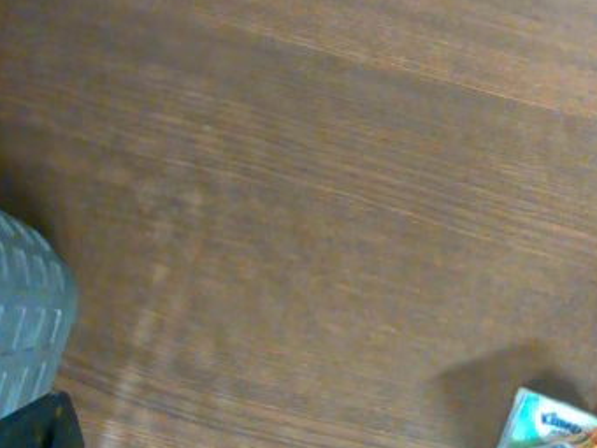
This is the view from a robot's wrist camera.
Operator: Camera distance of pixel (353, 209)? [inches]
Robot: Depth: 15.6 inches.
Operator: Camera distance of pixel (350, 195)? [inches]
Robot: Depth: 15.7 inches.
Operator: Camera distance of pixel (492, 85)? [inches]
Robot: Depth: 15.8 inches.
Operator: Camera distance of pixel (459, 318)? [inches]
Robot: Depth: 14.7 inches.
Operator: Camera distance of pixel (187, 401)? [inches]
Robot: Depth: 15.1 inches.
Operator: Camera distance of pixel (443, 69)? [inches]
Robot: Depth: 16.1 inches.
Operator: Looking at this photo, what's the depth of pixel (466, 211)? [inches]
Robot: Estimated at 15.2 inches.
